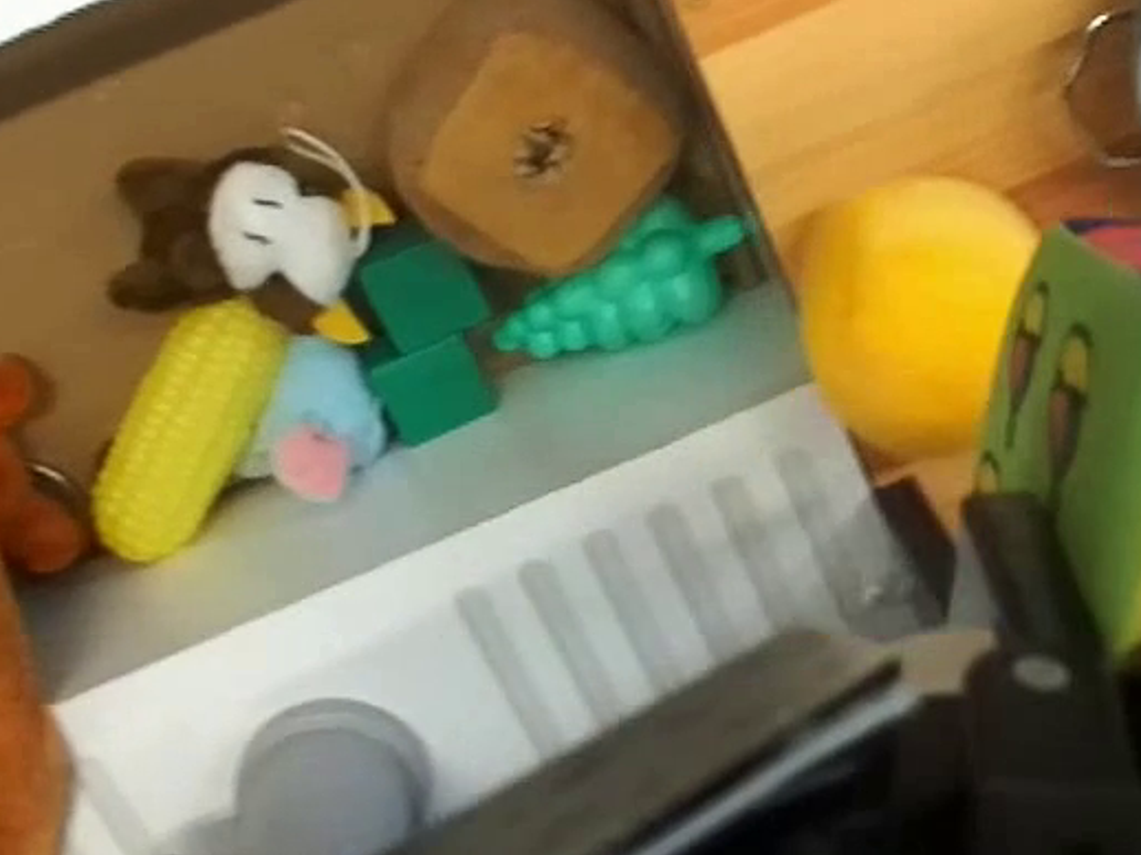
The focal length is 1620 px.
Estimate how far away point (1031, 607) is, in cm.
13.1
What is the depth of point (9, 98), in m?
0.43
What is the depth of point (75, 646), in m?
0.46
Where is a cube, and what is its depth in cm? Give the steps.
Pixel: (428, 382)
Edge pixels: (379, 402), (477, 357)
Apparent span = √((477 - 379)² + (402 - 357)²) = 108 px
Actual span ≈ 3.1 cm
Distance = focal length × actual span / apparent span = 1620 × 3.1 / 108 = 46.5 cm
